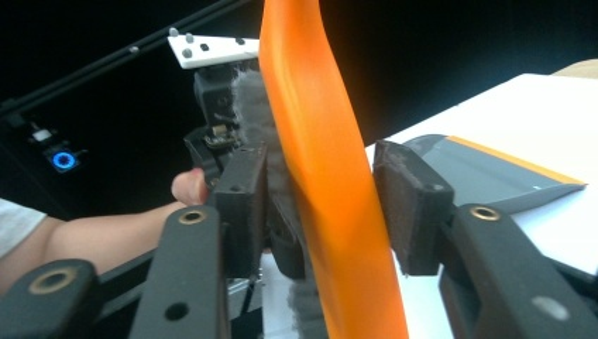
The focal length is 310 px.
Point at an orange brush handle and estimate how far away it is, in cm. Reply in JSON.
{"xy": [315, 116], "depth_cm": 8.6}
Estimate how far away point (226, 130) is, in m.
0.202
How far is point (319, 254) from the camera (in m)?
0.091
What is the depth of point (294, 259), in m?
0.128
